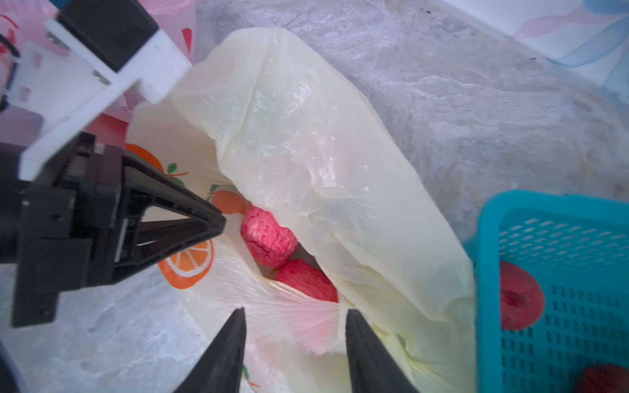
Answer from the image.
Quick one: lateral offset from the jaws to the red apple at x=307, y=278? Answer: 0.4 centimetres to the right
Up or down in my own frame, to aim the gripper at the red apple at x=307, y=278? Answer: down
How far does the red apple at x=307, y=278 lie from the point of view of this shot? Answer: 21.5 centimetres
